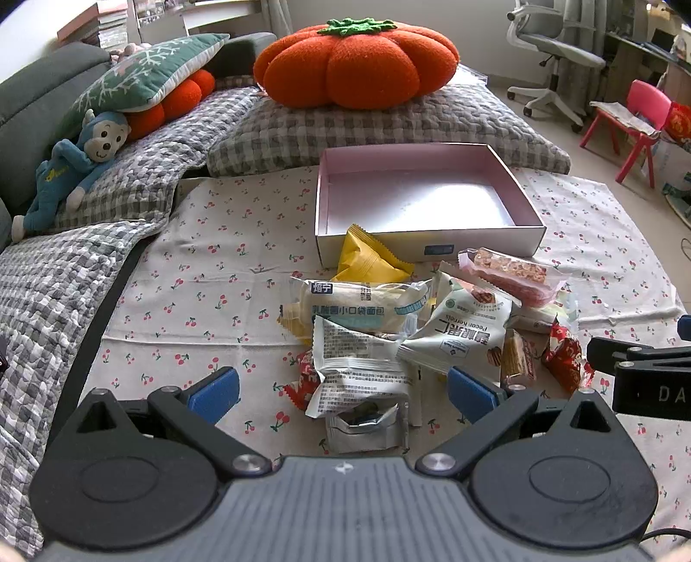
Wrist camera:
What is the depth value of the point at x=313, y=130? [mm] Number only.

464

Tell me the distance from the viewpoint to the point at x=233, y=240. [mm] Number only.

401

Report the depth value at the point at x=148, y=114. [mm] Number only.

539

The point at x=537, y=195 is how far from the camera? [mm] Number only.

407

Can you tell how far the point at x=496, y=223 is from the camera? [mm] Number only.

372

